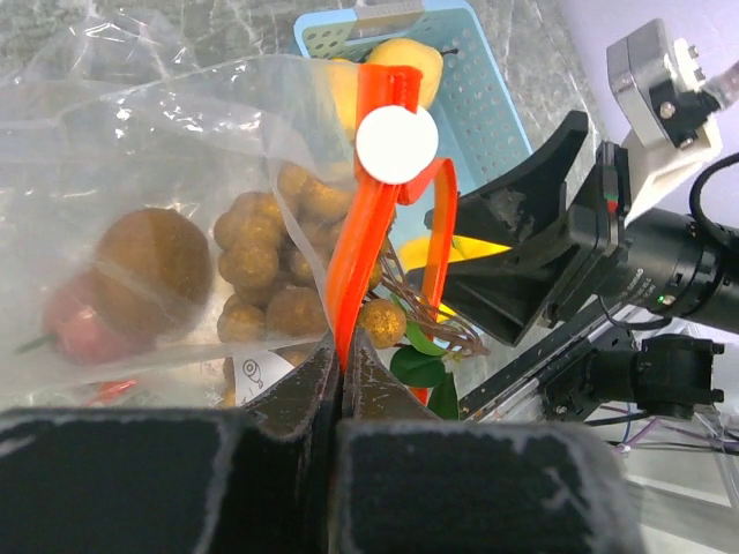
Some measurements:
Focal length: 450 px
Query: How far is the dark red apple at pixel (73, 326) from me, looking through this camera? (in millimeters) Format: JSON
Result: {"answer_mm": 287}
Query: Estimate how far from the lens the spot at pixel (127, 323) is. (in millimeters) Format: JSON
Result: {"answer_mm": 291}
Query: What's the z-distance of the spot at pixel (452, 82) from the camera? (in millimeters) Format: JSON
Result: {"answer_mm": 495}
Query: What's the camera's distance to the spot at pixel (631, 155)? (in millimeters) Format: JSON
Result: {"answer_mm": 225}
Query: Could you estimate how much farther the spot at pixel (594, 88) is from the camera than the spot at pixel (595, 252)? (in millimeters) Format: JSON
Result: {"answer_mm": 499}
